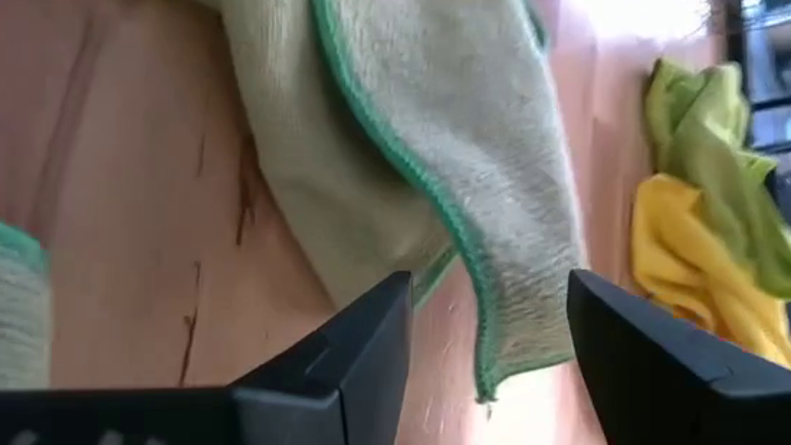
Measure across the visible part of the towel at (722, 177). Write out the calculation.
True size ≈ 17.5 cm
Edges: (672, 64), (776, 296)
Size in pixels = √((776 − 672)² + (296 − 64)²) = 254 px
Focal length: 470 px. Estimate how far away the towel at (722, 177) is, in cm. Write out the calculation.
Depth = focal length × true size ÷ size in pixels = 470 × 17.5 ÷ 254 = 32.4 cm
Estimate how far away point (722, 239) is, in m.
0.30
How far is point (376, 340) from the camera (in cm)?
7.3
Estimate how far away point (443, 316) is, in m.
0.18
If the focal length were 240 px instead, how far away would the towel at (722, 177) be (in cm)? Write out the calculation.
Depth = focal length × true size ÷ size in pixels = 240 × 17.5 ÷ 254 = 16.5 cm
